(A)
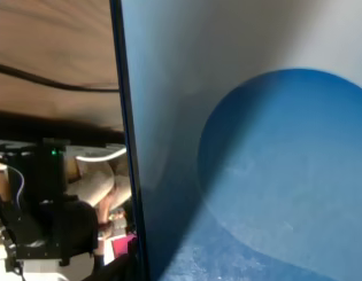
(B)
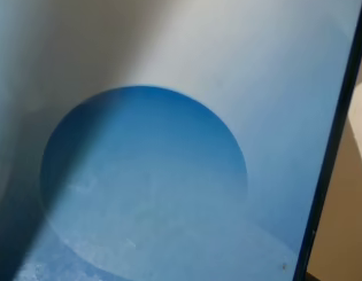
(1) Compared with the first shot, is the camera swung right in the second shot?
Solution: Yes.
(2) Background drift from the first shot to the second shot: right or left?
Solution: Left.
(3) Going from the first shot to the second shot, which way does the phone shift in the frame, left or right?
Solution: Left.
